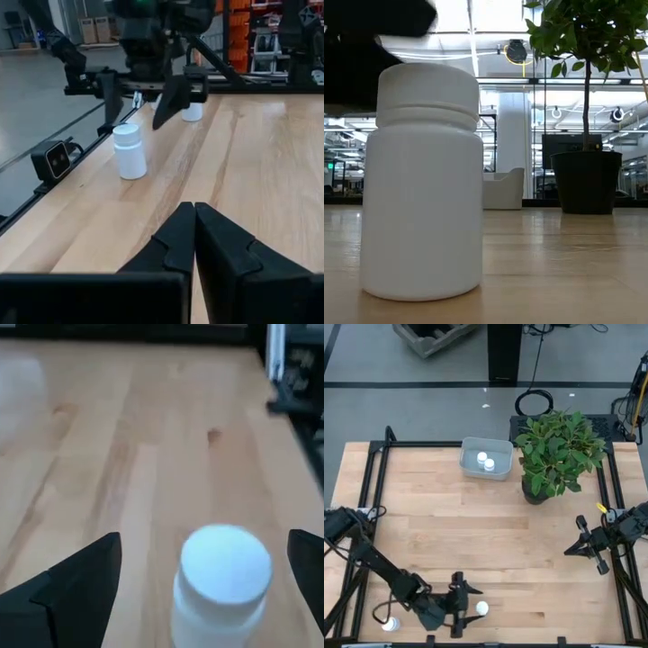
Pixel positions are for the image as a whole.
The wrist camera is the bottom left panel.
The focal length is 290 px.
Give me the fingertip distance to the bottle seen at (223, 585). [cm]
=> 1.8 centimeters.
